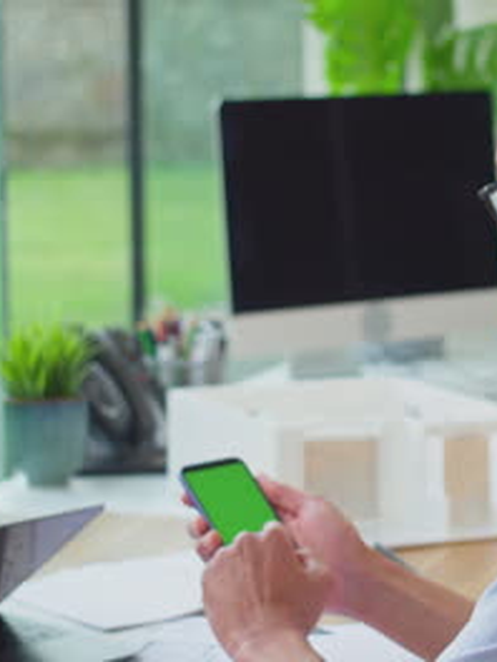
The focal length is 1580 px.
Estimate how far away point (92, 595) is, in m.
1.752
